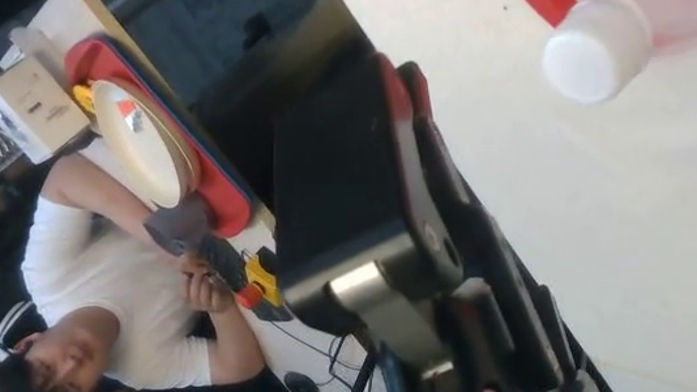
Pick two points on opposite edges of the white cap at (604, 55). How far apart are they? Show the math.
Physical size ~ 3.1 cm
Edges: (566, 17), (630, 81)
Size in the image = sqrt((630 - 566)**2 + (81 - 17)**2) = 91 px
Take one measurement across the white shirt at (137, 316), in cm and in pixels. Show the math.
Physical size ~ 52.0 cm
Edges: (31, 228), (210, 377)
Size in the image = sqrt((210 - 31)**2 + (377 - 228)**2) = 233 px
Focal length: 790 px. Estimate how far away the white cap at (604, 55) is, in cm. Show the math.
Distance from the camera = focal length * physical size / size in the image = 790 * 3.1 / 91 = 26.9 cm
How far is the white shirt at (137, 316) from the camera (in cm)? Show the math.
Distance from the camera = focal length * physical size / size in the image = 790 * 52.0 / 233 = 176.3 cm
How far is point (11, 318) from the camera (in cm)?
199.7
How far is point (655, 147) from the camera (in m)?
0.593
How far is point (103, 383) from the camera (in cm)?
199.5
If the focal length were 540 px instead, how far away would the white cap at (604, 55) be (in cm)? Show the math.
Distance from the camera = focal length * physical size / size in the image = 540 * 3.1 / 91 = 18.4 cm
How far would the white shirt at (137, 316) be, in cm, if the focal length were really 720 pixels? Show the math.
Distance from the camera = focal length * physical size / size in the image = 720 * 52.0 / 233 = 160.7 cm
